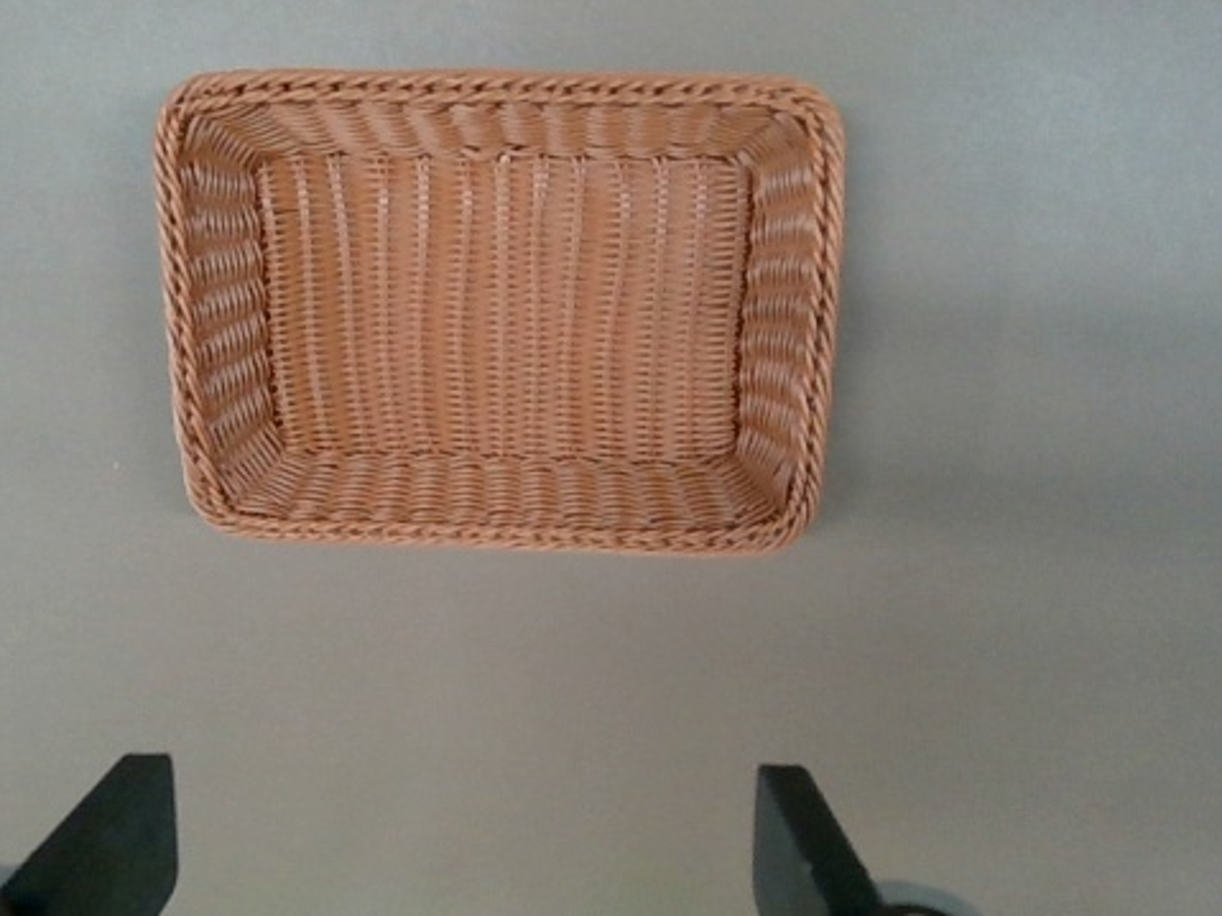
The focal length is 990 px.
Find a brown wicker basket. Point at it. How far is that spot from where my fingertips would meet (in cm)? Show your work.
Where the fingertips would meet: pixel (466, 818), depth ≈ 16.4 cm
Brown wicker basket: pixel (488, 307), depth ≈ 56.9 cm
Forward = object depth - fingertip depth = 56.9 - 16.4 = 40.5 cm
Right of the fingertips ≈ -1.3 cm
Down from the fingertips ≈ -14.1 cm
Distance = √(forward² + right² + down²) = √(40.5² + (-1.3)² + (-14.1)²) = 42.9 cm
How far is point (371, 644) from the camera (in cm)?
63.3
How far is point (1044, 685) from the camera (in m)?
0.62
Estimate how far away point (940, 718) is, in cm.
62.7
